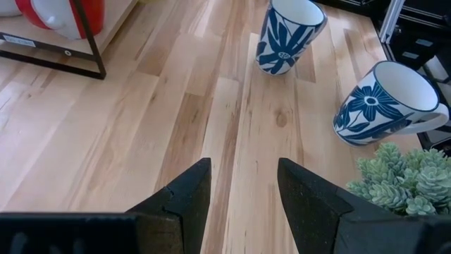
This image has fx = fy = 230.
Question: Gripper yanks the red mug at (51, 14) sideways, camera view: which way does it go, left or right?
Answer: right

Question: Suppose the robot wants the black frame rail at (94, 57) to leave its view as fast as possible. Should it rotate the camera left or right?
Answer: right

